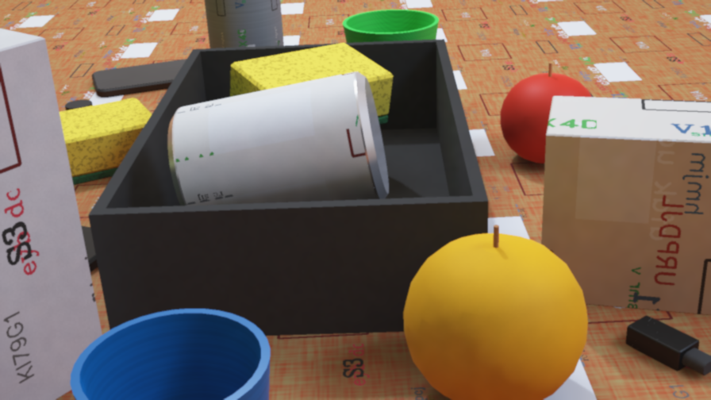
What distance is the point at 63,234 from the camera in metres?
0.43

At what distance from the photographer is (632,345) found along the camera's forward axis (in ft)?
1.52

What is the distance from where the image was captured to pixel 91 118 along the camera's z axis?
71.1 centimetres

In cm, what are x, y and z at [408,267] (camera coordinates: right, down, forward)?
(2.7, 3.5, 47.1)

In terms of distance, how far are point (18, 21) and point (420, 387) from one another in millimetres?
917

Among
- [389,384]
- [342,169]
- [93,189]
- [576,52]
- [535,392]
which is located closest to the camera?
[535,392]

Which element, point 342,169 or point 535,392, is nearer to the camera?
point 535,392

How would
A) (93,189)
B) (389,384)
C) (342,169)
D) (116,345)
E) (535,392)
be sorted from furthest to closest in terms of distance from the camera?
(93,189) → (342,169) → (389,384) → (535,392) → (116,345)

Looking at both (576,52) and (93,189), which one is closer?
(93,189)

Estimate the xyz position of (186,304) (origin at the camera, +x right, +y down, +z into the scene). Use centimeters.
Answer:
(-8.9, 5.5, 48.2)

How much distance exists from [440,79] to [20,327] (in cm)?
36.8

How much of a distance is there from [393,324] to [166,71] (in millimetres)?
510

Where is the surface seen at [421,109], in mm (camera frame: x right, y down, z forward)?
(54, -73, 743)

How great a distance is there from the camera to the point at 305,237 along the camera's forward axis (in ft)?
1.52

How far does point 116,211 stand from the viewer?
46.3cm

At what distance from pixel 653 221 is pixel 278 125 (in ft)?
0.66

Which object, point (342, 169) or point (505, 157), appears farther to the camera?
point (505, 157)

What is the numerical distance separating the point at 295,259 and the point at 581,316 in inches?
5.81

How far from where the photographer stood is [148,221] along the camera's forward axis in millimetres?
462

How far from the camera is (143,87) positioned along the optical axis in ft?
2.88

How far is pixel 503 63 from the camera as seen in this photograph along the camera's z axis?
2.994 ft

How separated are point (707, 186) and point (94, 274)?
0.35m

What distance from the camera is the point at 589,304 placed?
503mm
